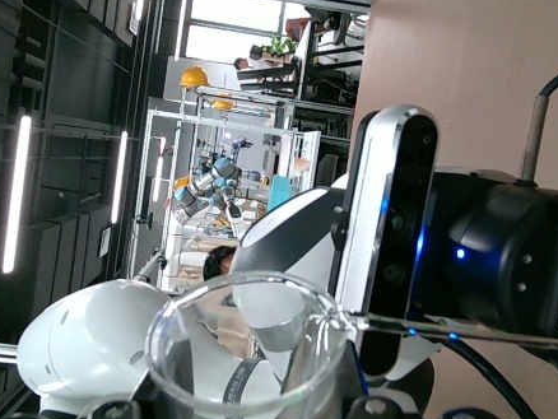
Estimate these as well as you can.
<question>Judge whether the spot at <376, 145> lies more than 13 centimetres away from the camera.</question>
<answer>Yes</answer>
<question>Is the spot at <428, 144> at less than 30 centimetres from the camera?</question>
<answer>Yes</answer>
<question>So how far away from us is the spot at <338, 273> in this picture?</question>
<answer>24 centimetres</answer>
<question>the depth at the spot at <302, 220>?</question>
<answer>33 centimetres</answer>
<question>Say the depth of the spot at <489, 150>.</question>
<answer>59 centimetres</answer>
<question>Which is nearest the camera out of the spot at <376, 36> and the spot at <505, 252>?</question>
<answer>The spot at <505, 252></answer>
